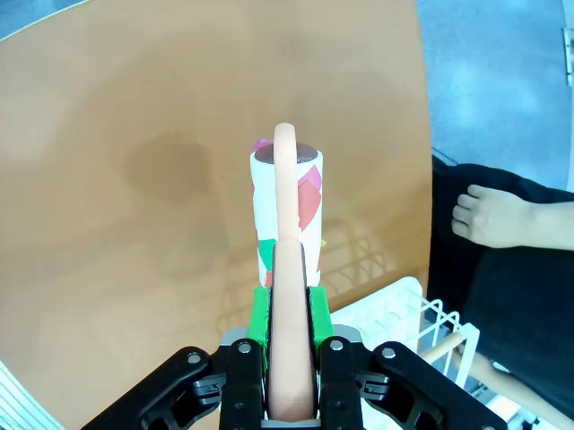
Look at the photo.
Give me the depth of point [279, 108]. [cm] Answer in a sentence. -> Point [279, 108] appears at a camera distance of 28.8cm.
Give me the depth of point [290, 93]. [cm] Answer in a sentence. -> Point [290, 93] appears at a camera distance of 28.6cm.
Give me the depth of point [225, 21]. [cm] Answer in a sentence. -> Point [225, 21] appears at a camera distance of 24.2cm.
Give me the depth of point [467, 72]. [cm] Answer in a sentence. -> Point [467, 72] appears at a camera distance of 131.4cm.
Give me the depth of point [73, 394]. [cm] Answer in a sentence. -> Point [73, 394] appears at a camera distance of 30.9cm.
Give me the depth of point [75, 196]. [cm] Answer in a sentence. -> Point [75, 196] appears at a camera distance of 24.6cm.
